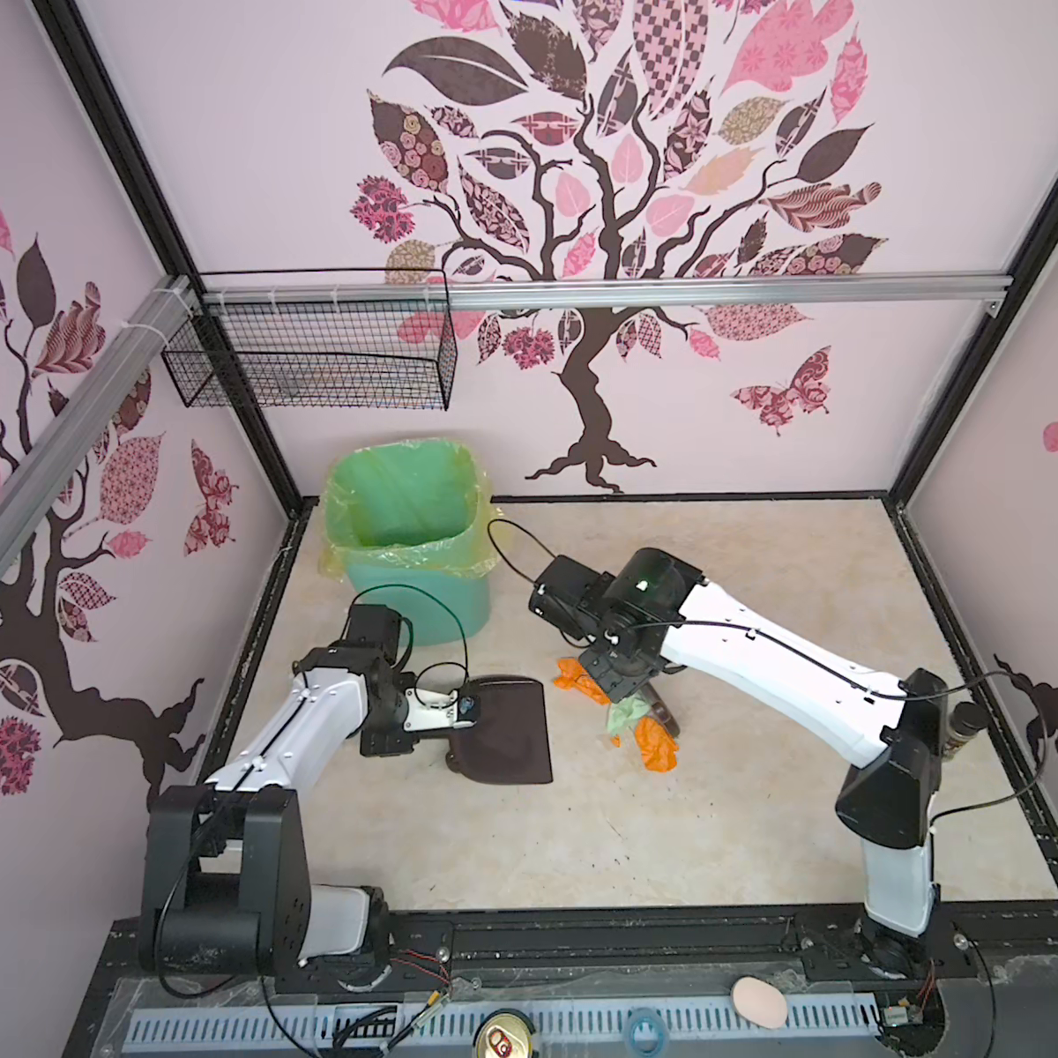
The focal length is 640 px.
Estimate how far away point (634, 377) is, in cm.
109.0
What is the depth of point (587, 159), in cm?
82.0
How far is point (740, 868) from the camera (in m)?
0.82
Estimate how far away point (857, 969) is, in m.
0.74
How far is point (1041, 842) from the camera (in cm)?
85.9
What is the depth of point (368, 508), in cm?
102.4
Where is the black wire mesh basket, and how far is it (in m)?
(337, 341), 0.964 m
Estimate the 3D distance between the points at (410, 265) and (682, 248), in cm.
39.2
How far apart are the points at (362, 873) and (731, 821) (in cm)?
48.6
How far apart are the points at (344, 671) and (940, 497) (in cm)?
109.3
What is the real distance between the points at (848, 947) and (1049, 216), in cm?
97.1
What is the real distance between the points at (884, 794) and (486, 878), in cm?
54.1
